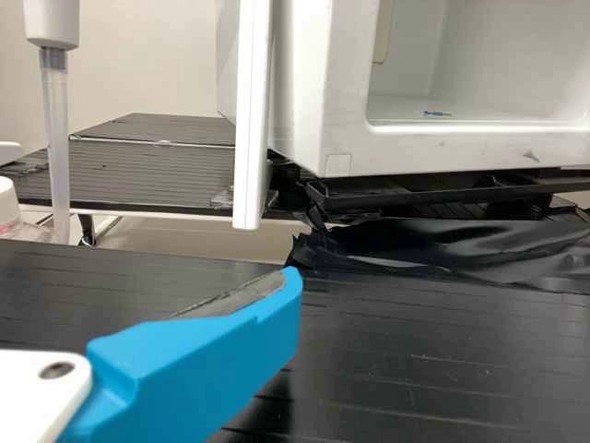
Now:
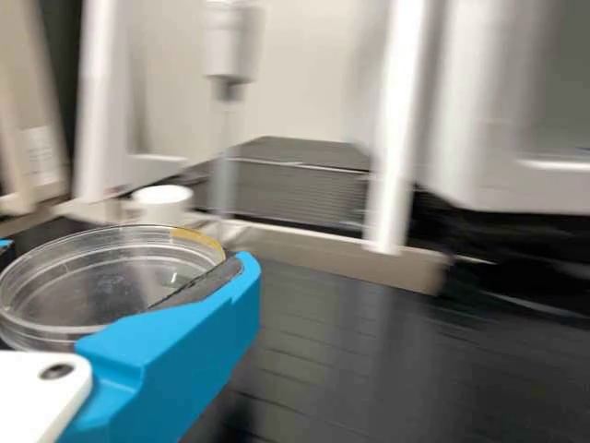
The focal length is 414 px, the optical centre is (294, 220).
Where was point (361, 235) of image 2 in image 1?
[229, 212]
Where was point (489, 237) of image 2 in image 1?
[343, 203]
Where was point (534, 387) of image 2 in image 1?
[380, 341]
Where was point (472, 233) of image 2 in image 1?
[327, 199]
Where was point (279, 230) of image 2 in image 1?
[140, 214]
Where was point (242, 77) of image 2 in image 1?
[62, 42]
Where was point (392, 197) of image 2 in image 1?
[249, 170]
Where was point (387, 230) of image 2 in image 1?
[246, 205]
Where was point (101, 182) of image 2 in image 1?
out of view
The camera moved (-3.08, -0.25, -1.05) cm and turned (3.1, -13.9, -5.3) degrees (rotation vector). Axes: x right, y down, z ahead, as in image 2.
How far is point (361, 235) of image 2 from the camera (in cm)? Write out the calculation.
Match in image 1: (229, 212)
Lens distortion: small
With the camera's turn undone = (229, 212) rotated by (-3.1, 13.9, 5.3) degrees = (330, 233)
Parallax in x = 330 - 361 = -31 px
Pixels from centre = 330 - 294 = 36 px
Depth = (focal length * move right - pixels from centre * move ahead) / parallax = (414 * (-3.08) - 36 * (-1.05)) / (-31) = (-1275.12 - (-37.8)) / (-31) = -1237.32 / (-31) = 39.9 cm
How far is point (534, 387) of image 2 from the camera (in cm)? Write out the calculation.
Match in image 1: (380, 341)
Lens distortion: small
With the camera's turn undone = (380, 341) rotated by (-3.1, 13.9, 5.3) degrees = (481, 390)
Parallax in x = 481 - 534 = -53 px
Pixels from centre = 481 - 294 = 187 px
Depth = (focal length * move right - pixels from centre * move ahead) / parallax = (414 * (-3.08) - 187 * (-1.05)) / (-53) = (-1275.12 - (-196.35)) / (-53) = -1078.77 / (-53) = 20.4 cm
